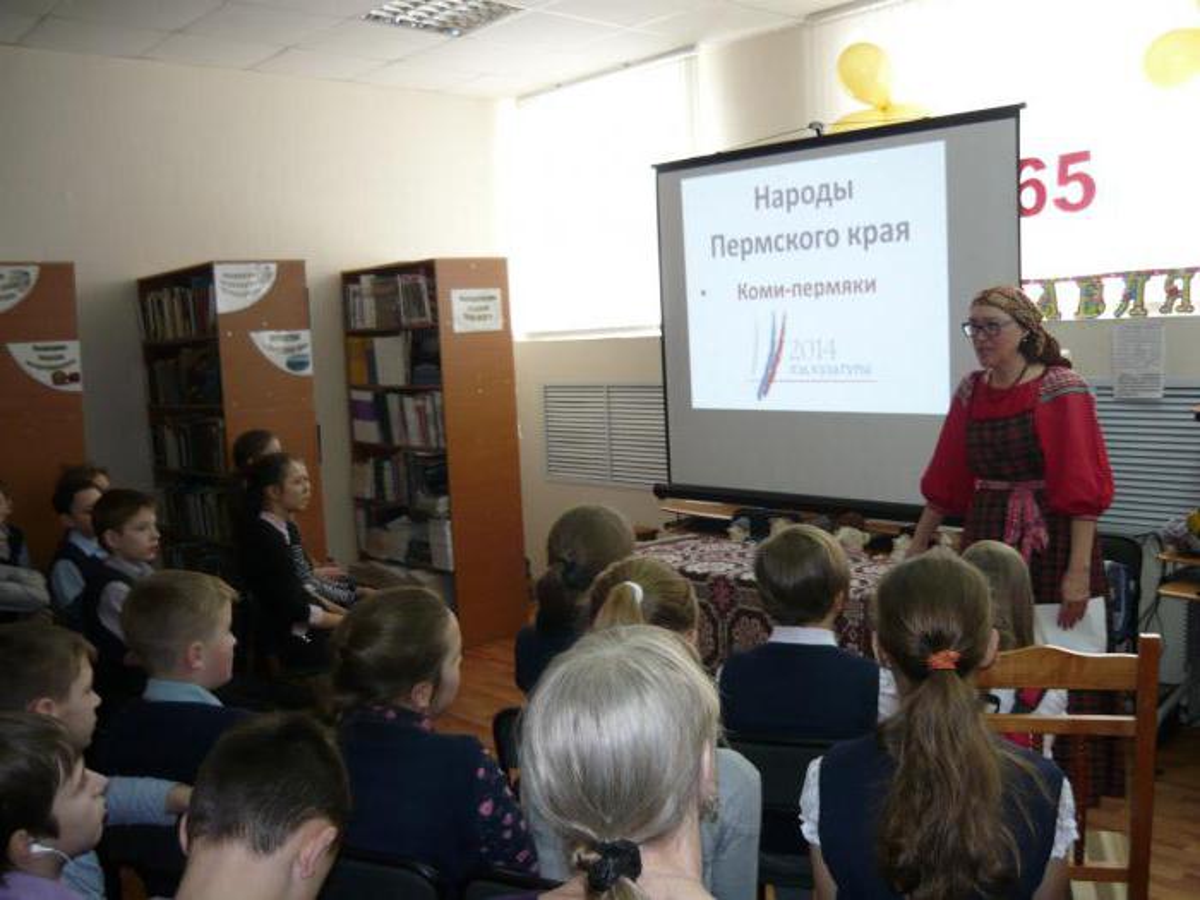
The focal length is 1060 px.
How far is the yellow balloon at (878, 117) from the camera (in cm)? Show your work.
Opposite edges: (828, 126), (928, 110)
Real span ~ 39.3 cm
Span in the image = sqrt((928 - 828)**2 + (126 - 110)**2) = 101 px
Depth = focal length * real span / span in the image = 1060 * 39.3 / 101 = 412.5 cm
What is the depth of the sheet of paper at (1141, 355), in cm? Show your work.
Opposite edges: (1138, 319), (1138, 400)
Real span ~ 28.7 cm
Span in the image = 400 - 319 = 81 px
Depth = focal length * real span / span in the image = 1060 * 28.7 / 81 = 375.6 cm
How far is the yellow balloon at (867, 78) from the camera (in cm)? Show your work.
Opposite edges: (864, 41), (864, 105)
Real span ~ 24.9 cm
Span in the image = 105 - 41 = 64 px
Depth = focal length * real span / span in the image = 1060 * 24.9 / 64 = 412.4 cm
